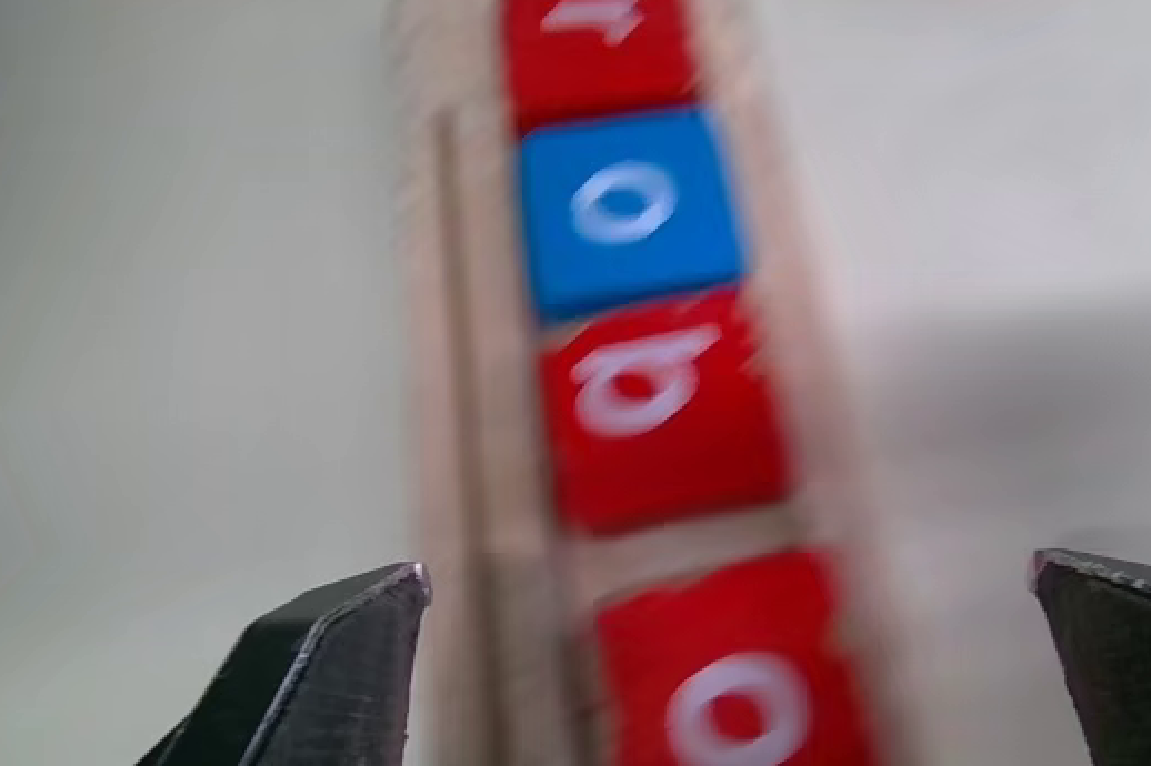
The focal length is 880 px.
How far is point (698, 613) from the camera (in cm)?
10.7
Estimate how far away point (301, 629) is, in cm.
7.2
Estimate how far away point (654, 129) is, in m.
0.134
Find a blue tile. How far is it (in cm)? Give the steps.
Position in the image: (627, 212)
Edges: (525, 231), (726, 185)
Size in pixels = sqrt((726 - 525)^2 + (231 - 185)^2) = 206 px
Physical size: about 3.1 cm
Depth = focal length * physical size / size in pixels = 880 * 3.1 / 206 = 13.2 cm
